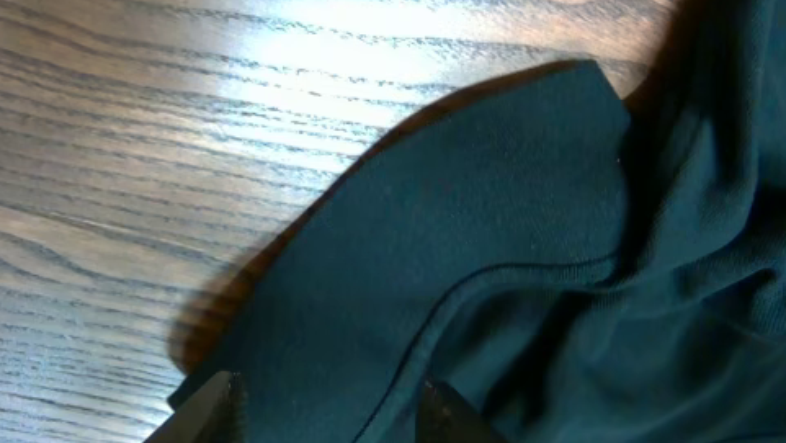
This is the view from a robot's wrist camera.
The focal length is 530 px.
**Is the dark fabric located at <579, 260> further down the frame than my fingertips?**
No.

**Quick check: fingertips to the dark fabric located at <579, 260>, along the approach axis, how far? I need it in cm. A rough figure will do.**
Around 8 centimetres forward.

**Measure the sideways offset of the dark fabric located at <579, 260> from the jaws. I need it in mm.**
I'd say 82 millimetres to the right.

